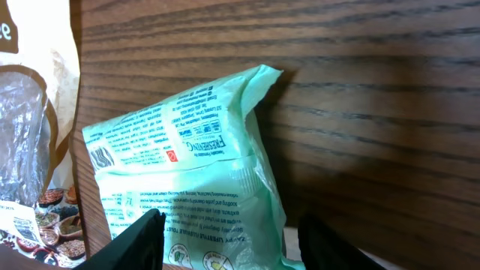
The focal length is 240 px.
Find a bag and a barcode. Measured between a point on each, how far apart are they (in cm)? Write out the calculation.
Bag: pixel (39, 58), depth ≈ 15.4 cm
Barcode: pixel (100, 157), depth ≈ 12.1 cm
Gap in the image plane ≈ 8.4 cm
Depth gap = 15.4 − 12.1 = 3.3 cm
Distance = √(gap in the image plane² + depth gap²) = √(8.4² + 3.3²) = 9.0 cm
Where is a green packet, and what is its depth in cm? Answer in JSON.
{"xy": [178, 158], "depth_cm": 9.3}
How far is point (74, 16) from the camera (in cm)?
14.8
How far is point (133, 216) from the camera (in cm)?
11.6
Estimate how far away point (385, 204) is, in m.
0.084
